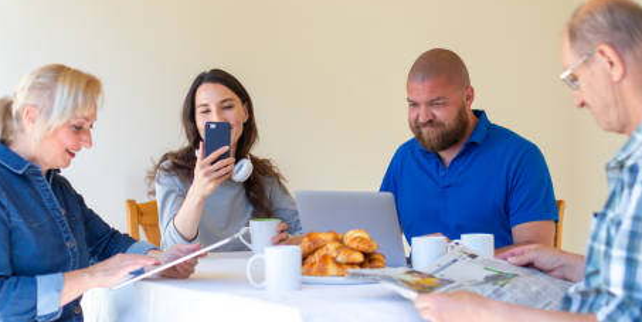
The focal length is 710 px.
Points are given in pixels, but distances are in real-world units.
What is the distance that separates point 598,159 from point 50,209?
3.27 m

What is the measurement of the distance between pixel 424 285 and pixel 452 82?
4.17 feet

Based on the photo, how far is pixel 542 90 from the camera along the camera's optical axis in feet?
13.5

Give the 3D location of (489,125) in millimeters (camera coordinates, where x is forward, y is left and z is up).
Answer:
(2483, -594, 125)

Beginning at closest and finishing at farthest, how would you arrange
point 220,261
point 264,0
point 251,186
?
point 220,261, point 251,186, point 264,0

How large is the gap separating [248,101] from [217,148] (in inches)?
18.8

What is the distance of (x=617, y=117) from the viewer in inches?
44.8

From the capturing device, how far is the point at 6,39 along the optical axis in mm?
2685

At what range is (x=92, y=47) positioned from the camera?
284 centimetres

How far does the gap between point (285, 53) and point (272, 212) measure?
1.01 meters

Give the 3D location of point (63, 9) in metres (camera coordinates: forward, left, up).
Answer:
(2.78, 1.01, 0.59)

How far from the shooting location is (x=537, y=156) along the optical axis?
92.4 inches

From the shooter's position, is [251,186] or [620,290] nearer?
[620,290]

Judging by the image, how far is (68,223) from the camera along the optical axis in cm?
175

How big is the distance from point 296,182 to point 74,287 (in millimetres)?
1896

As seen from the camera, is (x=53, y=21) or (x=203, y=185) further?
(x=53, y=21)

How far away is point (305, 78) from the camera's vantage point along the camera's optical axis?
3361 mm

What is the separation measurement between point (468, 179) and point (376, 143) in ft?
4.08

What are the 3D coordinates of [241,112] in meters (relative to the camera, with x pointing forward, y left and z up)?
(2.63, 0.29, 0.18)

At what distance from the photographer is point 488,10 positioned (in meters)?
3.96

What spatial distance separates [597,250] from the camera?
3.56 ft

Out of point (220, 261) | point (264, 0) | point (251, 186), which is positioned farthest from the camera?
point (264, 0)

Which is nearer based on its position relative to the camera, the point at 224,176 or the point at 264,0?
the point at 224,176
